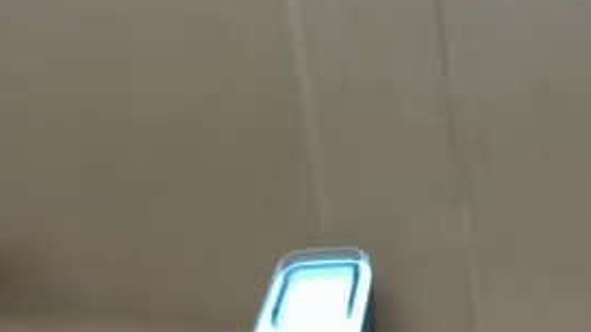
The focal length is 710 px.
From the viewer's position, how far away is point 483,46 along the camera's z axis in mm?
595

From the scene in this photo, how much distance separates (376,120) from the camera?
65.5 cm

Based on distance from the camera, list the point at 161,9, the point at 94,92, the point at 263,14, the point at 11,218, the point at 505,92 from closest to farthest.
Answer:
the point at 505,92
the point at 263,14
the point at 161,9
the point at 94,92
the point at 11,218

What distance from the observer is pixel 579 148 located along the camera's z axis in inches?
22.76

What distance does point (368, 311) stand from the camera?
0.602m

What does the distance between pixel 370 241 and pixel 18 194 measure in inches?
18.21

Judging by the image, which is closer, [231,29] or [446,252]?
[446,252]

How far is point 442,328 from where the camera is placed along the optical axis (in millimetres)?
672

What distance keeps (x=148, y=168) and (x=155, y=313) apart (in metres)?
0.176

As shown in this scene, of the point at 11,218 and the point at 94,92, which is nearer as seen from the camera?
the point at 94,92

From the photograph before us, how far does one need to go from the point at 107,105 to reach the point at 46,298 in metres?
0.283

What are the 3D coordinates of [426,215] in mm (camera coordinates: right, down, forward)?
(124, 47, 653)

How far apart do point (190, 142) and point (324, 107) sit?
16.4 centimetres

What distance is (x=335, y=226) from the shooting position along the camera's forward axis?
70.0 centimetres

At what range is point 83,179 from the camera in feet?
2.748

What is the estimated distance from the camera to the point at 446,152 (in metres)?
0.631

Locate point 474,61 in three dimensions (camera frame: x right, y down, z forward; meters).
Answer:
(0.156, -0.090, 0.601)

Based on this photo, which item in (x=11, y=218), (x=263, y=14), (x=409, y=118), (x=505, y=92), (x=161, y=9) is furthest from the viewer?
(x=11, y=218)

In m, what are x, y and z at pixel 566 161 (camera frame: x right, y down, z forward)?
(0.231, -0.004, 0.585)

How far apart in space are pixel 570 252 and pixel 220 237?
0.362m

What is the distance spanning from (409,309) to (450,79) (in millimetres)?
229

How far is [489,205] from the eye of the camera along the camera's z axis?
62.4 centimetres

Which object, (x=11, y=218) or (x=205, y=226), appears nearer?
(x=205, y=226)
